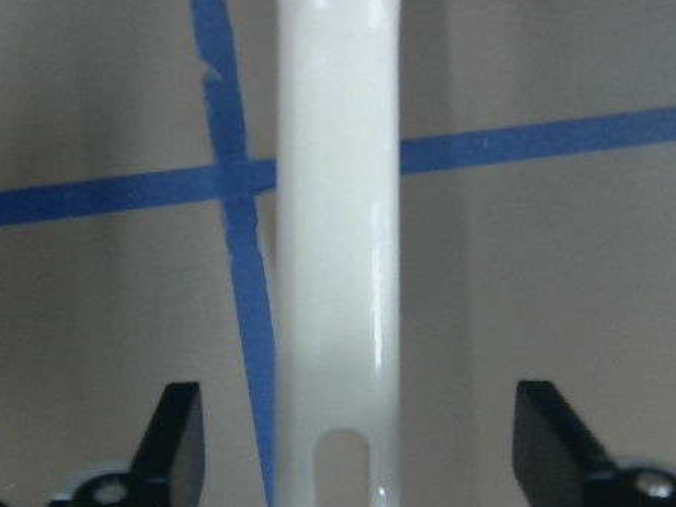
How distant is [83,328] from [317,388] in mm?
98

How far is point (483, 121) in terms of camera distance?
0.20m

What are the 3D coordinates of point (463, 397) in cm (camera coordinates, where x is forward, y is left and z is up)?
(22.9, -4.0, -4.6)

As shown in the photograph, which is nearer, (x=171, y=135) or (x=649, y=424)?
(x=171, y=135)

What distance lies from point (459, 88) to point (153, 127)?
8.6 centimetres

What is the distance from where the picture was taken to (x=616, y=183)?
8.39 inches

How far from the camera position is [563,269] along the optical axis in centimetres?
22.0

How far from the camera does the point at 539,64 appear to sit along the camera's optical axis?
200 mm

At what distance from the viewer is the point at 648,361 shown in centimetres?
23.3

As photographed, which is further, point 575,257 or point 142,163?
point 575,257

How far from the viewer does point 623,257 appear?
22.1cm

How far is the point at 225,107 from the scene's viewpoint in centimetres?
19.3

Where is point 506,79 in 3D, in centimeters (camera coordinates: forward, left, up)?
(20.0, -4.7, 4.9)

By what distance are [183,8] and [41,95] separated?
0.148 ft

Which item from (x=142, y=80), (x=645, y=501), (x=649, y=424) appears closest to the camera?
(x=645, y=501)

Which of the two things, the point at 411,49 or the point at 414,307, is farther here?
the point at 414,307

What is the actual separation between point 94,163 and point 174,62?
0.118ft

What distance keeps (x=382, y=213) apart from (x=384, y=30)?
0.04 m

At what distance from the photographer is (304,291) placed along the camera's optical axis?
0.459ft

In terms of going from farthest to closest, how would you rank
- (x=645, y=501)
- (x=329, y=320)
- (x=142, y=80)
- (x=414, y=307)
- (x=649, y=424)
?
(x=649, y=424) > (x=414, y=307) > (x=142, y=80) > (x=329, y=320) > (x=645, y=501)

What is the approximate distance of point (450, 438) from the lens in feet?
0.76

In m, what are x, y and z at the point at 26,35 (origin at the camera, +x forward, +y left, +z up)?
(0.181, 0.082, 0.057)

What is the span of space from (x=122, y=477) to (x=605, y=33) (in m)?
0.17
